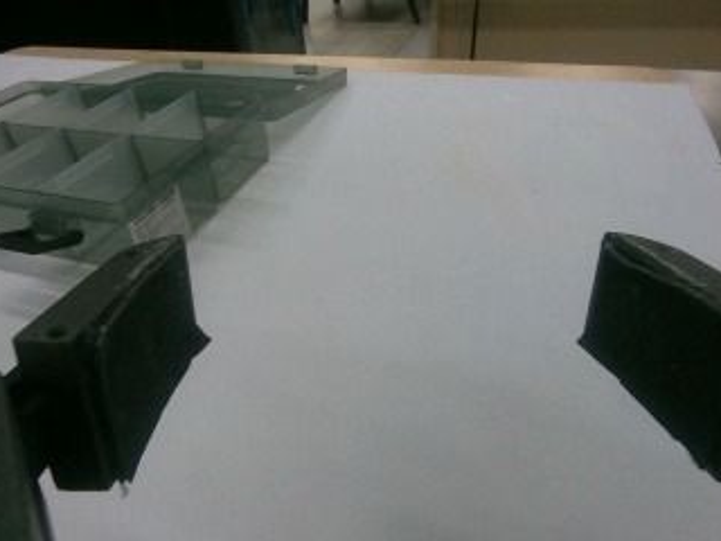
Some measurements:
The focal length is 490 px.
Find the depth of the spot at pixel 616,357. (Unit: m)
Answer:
approximately 0.092 metres
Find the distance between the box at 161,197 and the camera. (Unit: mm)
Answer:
approximately 222 millimetres
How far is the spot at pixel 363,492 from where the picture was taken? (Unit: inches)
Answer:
approximately 5.8 inches
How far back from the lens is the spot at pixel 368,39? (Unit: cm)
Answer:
approximately 285.2 centimetres
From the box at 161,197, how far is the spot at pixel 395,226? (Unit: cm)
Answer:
approximately 11.4 centimetres
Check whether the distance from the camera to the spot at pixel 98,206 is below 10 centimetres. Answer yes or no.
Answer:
no
